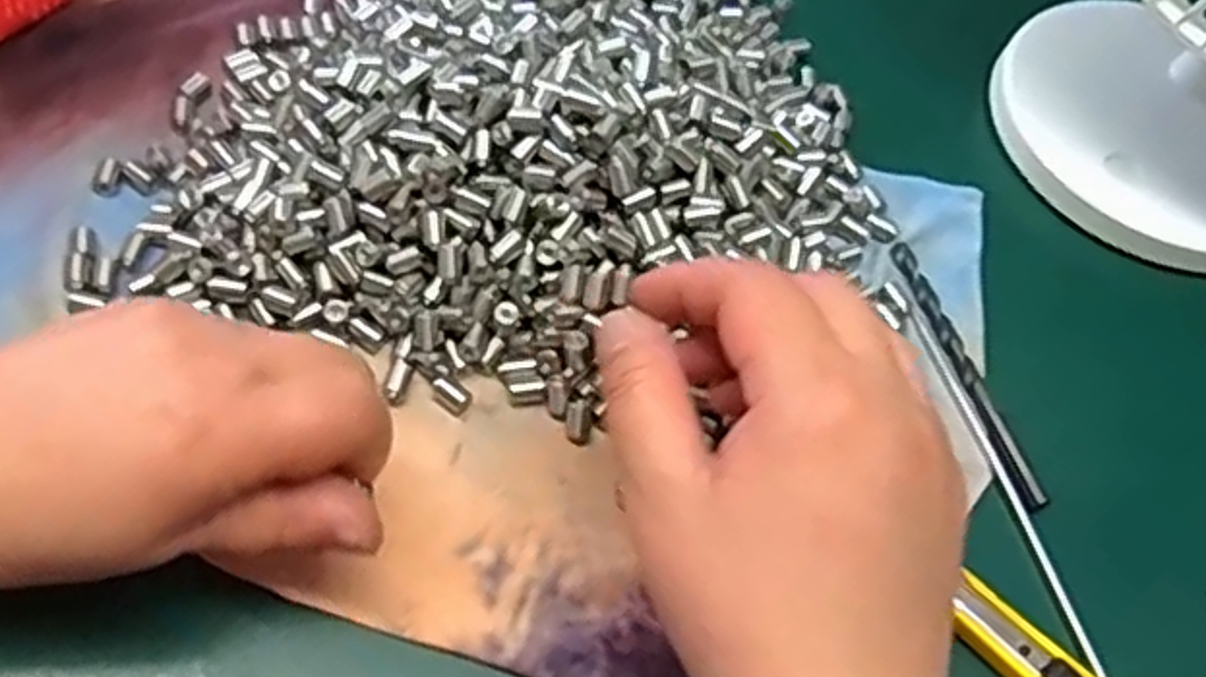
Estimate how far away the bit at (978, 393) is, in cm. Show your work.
Edges: (894, 242), (1041, 511)
Physical size ≈ 10.4 cm
Size in pixels = √((1041 − 894)² + (511 − 242)²) = 307 px
Focal length ≈ 1080 px
Depth = focal length × physical size / size in pixels = 1080 × 10.4 / 307 = 36.6 cm
